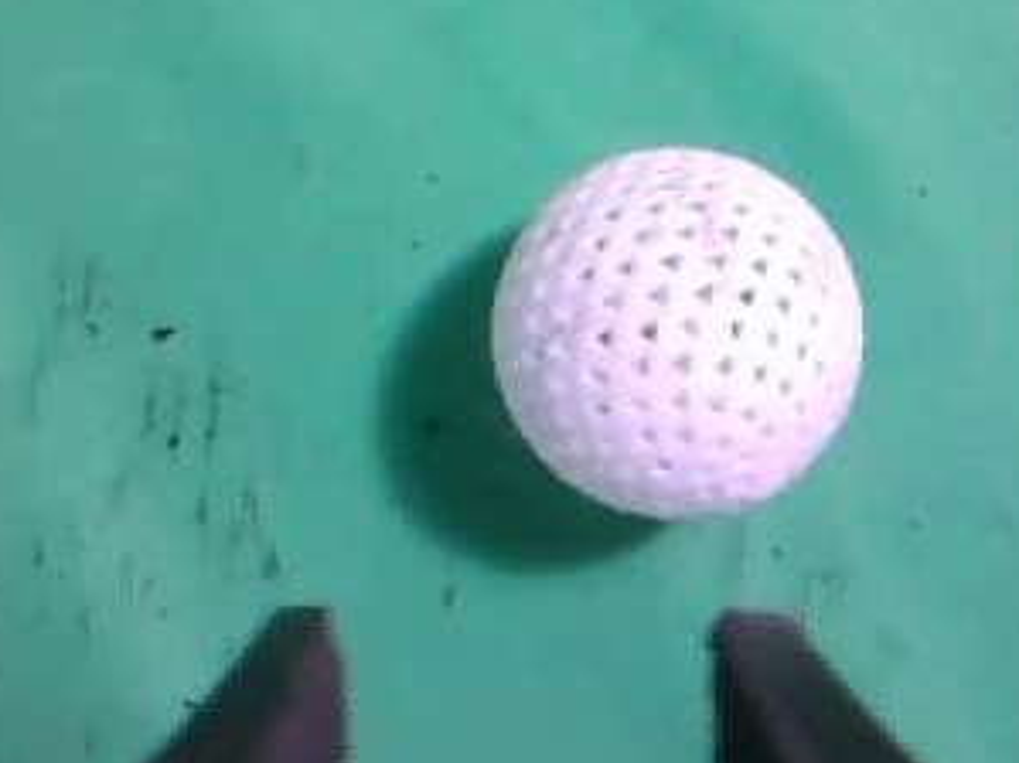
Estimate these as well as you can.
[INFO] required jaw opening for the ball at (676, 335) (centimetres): 4
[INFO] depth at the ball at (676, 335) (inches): 7
